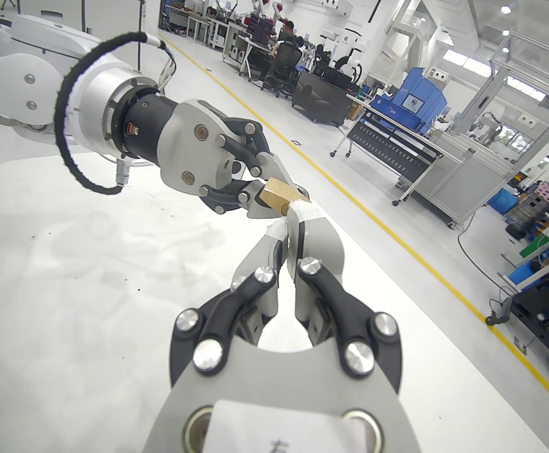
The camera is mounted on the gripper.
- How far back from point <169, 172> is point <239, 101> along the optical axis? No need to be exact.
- 10 ft
